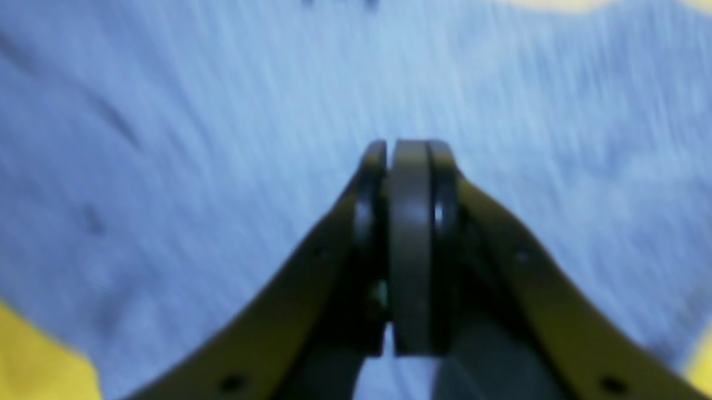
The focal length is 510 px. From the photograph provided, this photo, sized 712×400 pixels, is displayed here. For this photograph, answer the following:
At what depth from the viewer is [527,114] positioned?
20.1 centimetres

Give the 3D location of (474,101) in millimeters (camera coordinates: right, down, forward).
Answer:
(50, -41, 207)

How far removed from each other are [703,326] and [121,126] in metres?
0.257

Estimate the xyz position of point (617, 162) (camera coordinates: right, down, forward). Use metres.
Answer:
(0.103, -0.015, 0.191)

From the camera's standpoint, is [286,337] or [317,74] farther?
[317,74]

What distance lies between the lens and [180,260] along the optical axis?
0.231 meters

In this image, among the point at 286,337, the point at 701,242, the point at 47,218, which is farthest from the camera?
the point at 47,218

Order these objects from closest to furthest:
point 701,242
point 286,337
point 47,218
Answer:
1. point 286,337
2. point 701,242
3. point 47,218

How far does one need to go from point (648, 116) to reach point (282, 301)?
176mm

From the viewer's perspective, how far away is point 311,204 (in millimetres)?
219

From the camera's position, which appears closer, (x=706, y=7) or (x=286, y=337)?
(x=286, y=337)

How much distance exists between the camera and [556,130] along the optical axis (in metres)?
0.198

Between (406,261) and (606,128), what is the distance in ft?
0.458

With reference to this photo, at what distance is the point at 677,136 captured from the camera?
0.186m

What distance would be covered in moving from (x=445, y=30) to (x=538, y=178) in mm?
73

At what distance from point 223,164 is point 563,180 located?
0.144m

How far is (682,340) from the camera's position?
17.9 centimetres

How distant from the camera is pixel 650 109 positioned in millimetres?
190

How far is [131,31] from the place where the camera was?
0.808 feet

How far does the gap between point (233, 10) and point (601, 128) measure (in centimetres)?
16.7

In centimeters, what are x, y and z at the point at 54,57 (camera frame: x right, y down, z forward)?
(-13.8, -6.6, 25.4)

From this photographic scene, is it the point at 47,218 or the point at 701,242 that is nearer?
the point at 701,242

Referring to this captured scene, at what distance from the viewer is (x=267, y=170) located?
0.225m
